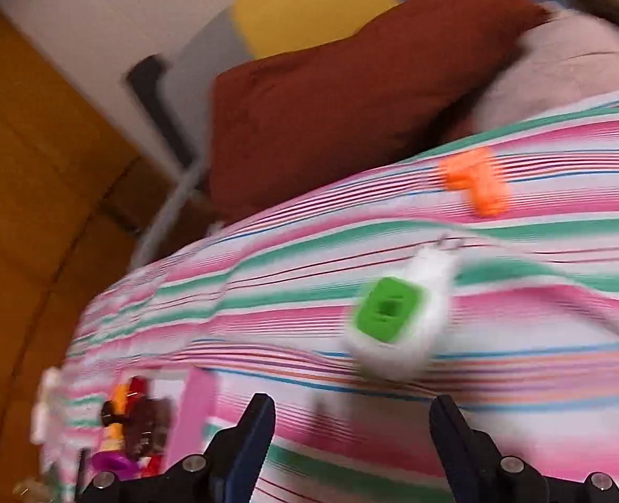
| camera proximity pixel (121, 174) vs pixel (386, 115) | pixel (386, 115) |
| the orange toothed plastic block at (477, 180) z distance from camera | 20.5 cm |
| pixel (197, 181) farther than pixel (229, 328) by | 71.7 cm |
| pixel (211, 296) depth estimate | 35.3 cm |
